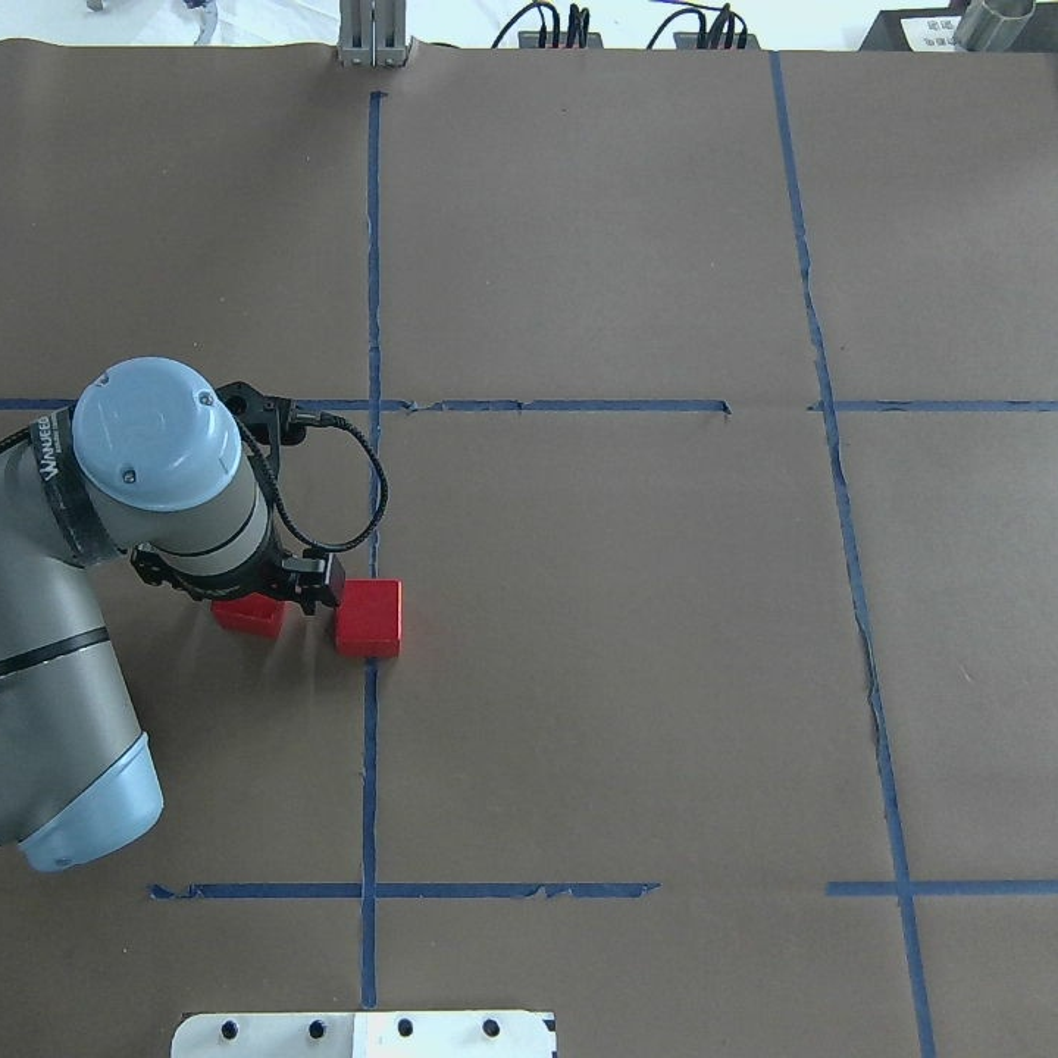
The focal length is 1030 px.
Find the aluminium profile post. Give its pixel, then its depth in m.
(372, 34), 0.992 m
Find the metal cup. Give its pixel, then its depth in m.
(986, 25), 1.075 m
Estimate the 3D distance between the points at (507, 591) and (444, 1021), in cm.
32.2
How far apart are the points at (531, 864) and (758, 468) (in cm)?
38.7
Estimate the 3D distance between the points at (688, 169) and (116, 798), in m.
0.790
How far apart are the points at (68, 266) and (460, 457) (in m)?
0.404
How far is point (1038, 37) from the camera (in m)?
1.085
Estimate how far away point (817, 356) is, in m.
0.921
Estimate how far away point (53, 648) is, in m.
0.521
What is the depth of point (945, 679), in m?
0.816
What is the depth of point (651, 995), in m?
0.733
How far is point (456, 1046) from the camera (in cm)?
70.5
